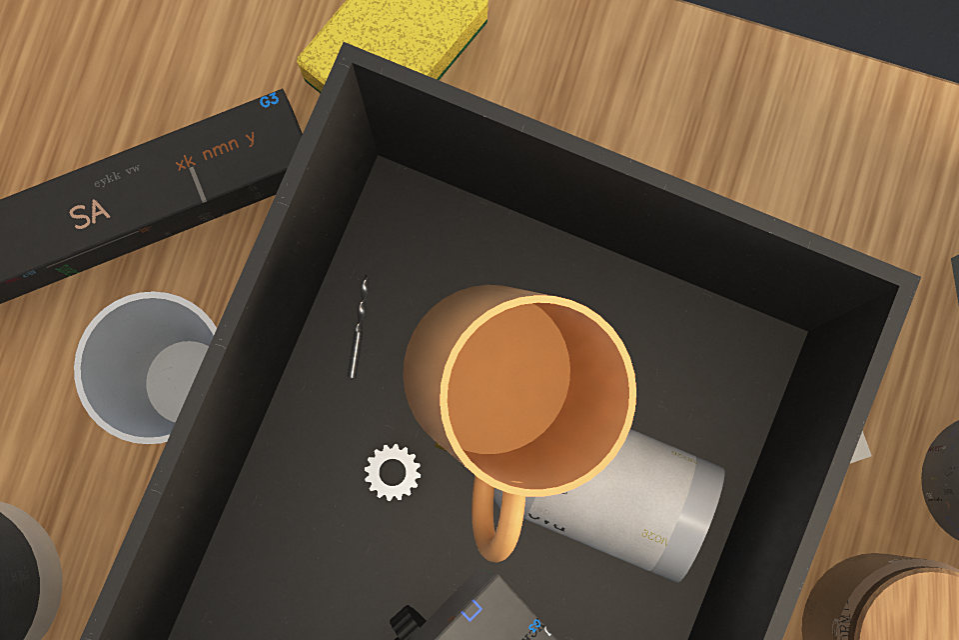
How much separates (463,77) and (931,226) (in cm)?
26.3

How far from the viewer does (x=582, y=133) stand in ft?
2.582

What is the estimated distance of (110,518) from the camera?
0.761m

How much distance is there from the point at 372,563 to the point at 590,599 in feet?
0.374

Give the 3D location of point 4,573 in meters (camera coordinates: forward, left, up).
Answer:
(0.667, 0.216, -0.115)

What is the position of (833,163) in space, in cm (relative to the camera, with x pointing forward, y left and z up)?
(78.6, -19.0, 8.4)

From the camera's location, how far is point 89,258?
0.756 meters

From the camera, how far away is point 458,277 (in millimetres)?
774

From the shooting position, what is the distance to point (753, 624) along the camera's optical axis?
2.023ft

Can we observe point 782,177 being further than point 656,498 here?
Yes

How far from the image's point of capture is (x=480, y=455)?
687 mm

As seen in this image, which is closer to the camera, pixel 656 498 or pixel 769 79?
pixel 656 498

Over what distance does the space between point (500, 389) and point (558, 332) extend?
39mm

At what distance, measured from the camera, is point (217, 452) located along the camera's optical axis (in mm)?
675

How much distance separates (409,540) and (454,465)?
0.045 m

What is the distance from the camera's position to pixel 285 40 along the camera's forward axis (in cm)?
79.3

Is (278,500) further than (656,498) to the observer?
Yes

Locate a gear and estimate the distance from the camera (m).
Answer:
(379, 464), 0.749 m
